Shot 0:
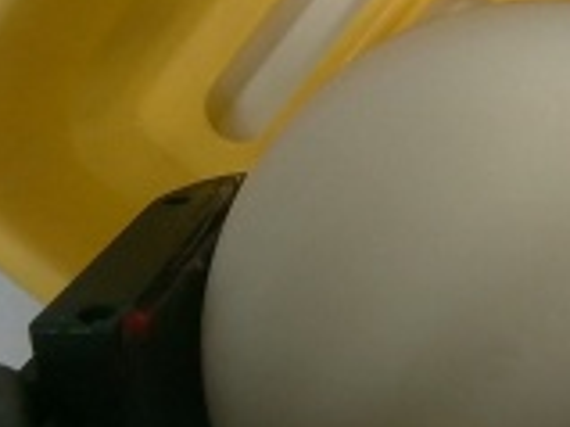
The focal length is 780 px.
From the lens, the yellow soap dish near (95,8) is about 11.6 cm away.
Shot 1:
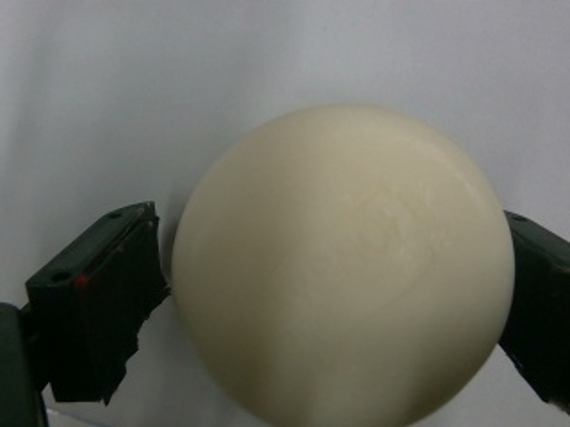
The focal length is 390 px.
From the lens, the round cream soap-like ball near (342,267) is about 6.5 cm away.
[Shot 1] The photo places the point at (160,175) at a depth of 10.9 cm.
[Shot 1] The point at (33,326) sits 6.3 cm from the camera.
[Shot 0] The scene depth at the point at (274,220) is 7.6 cm.
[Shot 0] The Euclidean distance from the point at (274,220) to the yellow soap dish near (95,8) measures 5.5 cm.
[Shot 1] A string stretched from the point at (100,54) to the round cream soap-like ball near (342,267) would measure 9.1 cm.
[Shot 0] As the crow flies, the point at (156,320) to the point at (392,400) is 2.3 cm.
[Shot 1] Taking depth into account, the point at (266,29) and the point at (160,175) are 5.0 cm apart.
